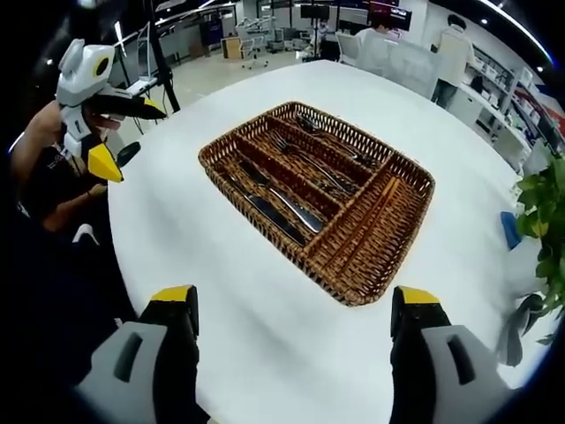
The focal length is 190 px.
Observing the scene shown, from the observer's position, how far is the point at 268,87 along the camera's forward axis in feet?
1.809

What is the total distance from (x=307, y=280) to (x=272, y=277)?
1.79 inches

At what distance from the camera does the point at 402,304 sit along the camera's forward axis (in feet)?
0.255

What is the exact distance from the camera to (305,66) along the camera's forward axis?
720mm

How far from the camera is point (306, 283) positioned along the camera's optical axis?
0.223 metres

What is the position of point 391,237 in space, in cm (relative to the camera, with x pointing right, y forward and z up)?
(14.6, 24.7, -4.5)

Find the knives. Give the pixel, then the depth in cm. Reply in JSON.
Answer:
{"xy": [301, 215], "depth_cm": 27.0}

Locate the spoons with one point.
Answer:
(332,141)

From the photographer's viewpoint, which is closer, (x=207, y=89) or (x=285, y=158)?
(x=285, y=158)

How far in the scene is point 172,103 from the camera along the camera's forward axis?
2.109 feet

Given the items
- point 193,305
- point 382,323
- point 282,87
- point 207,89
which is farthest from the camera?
point 207,89

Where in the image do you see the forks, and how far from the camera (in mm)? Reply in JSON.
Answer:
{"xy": [306, 156], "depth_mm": 337}

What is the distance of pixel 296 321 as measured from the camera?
196mm

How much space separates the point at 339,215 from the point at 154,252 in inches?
11.72

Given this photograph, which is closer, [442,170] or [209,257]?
[209,257]

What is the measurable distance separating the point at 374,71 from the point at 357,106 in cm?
151.4

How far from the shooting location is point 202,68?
332.5cm

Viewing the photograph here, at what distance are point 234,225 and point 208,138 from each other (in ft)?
0.841

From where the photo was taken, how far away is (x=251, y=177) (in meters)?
0.311

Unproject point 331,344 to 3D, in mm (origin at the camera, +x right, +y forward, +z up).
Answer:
(47, 177, -168)
